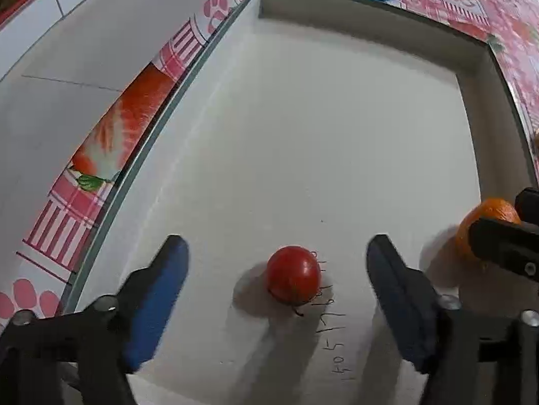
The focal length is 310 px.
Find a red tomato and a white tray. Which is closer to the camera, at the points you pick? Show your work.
Red tomato: pixel (293, 273), depth ≈ 11.4 cm
White tray: pixel (335, 97), depth ≈ 20.2 cm
Comparison: 11.4 < 20.2
Closer to the camera: red tomato
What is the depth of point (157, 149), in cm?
14.0
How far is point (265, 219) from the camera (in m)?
0.15
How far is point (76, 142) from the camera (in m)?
0.83
